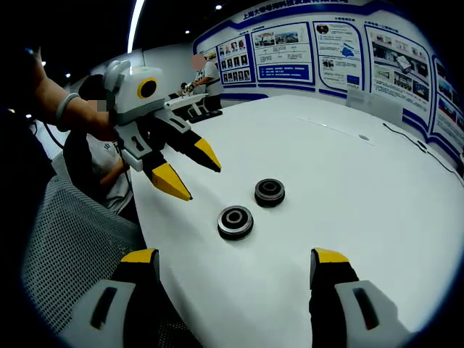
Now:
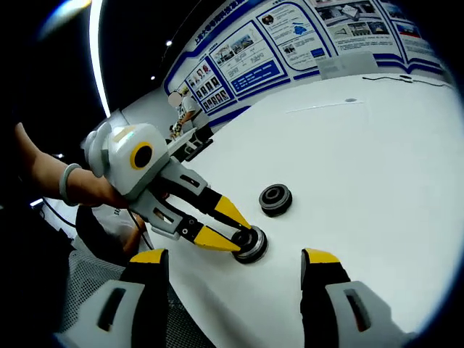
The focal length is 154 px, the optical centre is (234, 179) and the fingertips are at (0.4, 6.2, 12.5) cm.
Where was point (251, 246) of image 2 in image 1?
[238, 225]
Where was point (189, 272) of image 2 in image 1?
[166, 230]
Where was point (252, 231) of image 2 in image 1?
[244, 213]
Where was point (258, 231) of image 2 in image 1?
[248, 215]
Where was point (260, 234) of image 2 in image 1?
[250, 218]
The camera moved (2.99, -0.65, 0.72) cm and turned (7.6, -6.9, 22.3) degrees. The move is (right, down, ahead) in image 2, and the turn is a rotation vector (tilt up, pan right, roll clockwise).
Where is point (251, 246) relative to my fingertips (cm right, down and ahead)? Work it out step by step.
Match in image 1: (238, 225)
Lens distortion: small
Without the rotation = (238, 225) rotated by (-7.6, 6.9, -22.3) degrees = (279, 240)
Parallax in x = 279 − 251 = 28 px
Pixels from centre = 279 − 234 = 45 px
Depth = (focal length × move right − pixels from centre × move ahead) / parallax = (154 × 2.99 − 45 × 0.72) / 28 = (460.46 − 32.4) / 28 = 428.06 / 28 = 15.3 cm
Right of the camera ≈ 1.8 cm
Down from the camera ≈ 7.2 cm
Offset = (right, down, depth) − fingertips = (1.8, 7.2, 15.3) − (0.4, 6.2, 12.5) = (1.4, 1.0, 2.8) cm
Between the fingers? no
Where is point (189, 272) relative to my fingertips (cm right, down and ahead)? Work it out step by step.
Match in image 1: (166, 230)
Lens distortion: too large to triangulate
Depth ≈ 17.9 cm
Right of the camera ≈ -6.3 cm
Down from the camera ≈ 13.0 cm
Offset = (right, down, depth) − fingertips = (-6.3, 13.0, 17.9) − (0.4, 6.2, 12.5) = (-6.7, 6.8, 5.4) cm
Between the fingers? no
